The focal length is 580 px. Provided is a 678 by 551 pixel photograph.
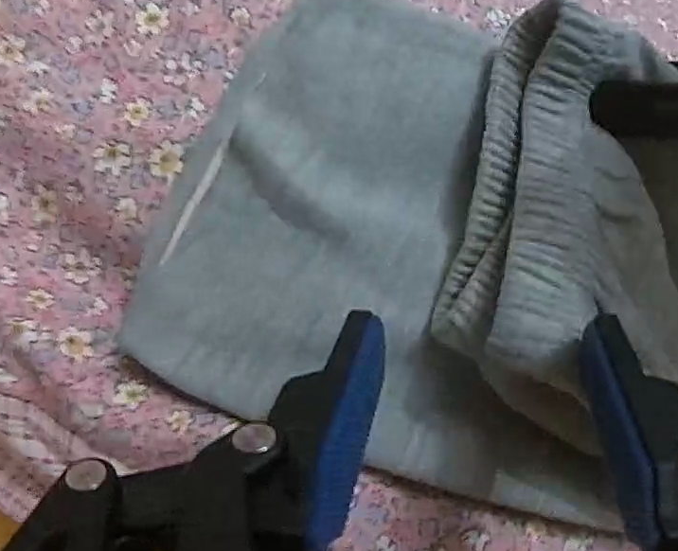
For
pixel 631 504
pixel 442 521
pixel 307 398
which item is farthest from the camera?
pixel 442 521

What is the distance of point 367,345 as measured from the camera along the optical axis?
11.4 centimetres

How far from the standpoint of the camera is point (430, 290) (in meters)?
0.154

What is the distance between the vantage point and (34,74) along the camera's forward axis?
15.4 centimetres

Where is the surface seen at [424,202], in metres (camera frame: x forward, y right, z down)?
(0.161, 0.024, -0.020)

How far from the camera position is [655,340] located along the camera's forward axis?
0.463 feet

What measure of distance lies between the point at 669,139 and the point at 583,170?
29mm

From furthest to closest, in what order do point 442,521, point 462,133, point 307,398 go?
point 462,133 > point 442,521 > point 307,398

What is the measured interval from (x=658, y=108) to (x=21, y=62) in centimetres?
19.3

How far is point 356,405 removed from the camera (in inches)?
4.04

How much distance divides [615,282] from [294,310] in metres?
0.083

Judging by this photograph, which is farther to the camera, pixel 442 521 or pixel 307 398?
pixel 442 521

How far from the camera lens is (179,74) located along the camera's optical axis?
0.537ft

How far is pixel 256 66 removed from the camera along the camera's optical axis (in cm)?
16.2

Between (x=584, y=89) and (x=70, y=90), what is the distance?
0.511 ft

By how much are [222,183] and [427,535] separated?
0.105 meters

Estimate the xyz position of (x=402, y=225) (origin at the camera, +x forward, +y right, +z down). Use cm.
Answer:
(15.8, 1.7, -1.4)

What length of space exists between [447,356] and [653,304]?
0.059 meters

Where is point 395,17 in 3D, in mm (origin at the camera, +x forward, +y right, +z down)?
(175, 16, -83)

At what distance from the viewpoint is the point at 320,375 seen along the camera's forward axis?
10.3 centimetres

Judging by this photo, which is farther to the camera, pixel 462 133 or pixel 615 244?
pixel 462 133

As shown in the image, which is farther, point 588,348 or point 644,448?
point 588,348

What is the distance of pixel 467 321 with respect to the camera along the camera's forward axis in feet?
0.467
